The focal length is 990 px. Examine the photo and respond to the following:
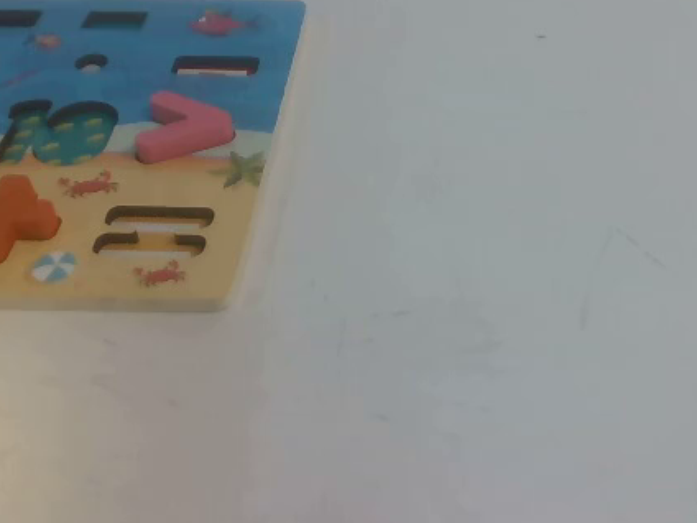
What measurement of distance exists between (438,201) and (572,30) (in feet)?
0.412

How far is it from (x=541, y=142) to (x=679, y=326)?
10.2 centimetres

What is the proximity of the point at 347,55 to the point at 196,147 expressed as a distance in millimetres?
88

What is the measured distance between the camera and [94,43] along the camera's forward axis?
444 millimetres

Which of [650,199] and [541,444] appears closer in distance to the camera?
[541,444]

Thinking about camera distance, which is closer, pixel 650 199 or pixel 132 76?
pixel 650 199

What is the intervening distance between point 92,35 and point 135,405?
21.5cm

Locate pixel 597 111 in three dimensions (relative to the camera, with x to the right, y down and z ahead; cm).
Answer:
(9.6, -5.8, 37.8)

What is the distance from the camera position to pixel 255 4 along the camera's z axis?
458 millimetres

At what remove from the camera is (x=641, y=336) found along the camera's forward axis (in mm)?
291

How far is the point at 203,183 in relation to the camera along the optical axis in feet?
1.192

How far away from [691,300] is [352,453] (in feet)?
0.375

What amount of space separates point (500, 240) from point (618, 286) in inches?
1.71

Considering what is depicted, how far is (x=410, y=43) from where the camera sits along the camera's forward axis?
42.9cm

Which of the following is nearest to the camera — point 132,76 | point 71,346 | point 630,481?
point 630,481

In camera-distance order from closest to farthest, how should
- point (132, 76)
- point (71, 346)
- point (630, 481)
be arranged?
point (630, 481), point (71, 346), point (132, 76)

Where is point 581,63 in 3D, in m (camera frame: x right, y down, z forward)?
(0.095, -0.082, 0.403)

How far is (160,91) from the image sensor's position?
1.344ft

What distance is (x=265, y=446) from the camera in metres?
0.281

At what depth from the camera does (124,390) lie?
0.996ft

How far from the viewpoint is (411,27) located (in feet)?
1.439

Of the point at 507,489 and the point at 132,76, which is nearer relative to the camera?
the point at 507,489

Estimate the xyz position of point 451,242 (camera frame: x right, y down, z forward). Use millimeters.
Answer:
(35, -6, 332)
